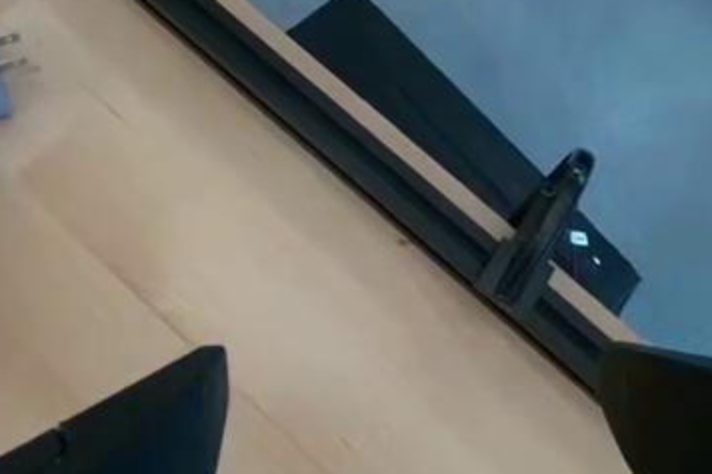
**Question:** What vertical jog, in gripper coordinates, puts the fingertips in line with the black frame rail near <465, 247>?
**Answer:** Down: 36 mm

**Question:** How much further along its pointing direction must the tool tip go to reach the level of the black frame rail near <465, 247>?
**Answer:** 170 mm

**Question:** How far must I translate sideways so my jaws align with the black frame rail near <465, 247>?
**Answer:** Right: 35 mm

